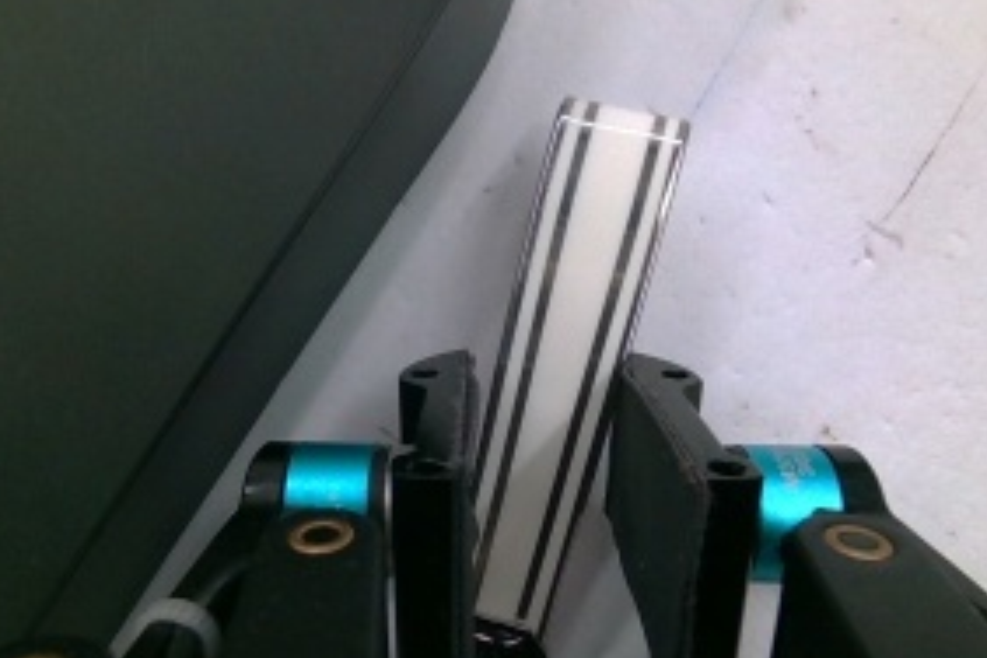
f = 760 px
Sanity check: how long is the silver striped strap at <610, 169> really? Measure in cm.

7.3 cm

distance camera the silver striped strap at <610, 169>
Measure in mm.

105 mm

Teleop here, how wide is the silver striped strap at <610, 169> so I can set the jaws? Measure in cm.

1.5 cm

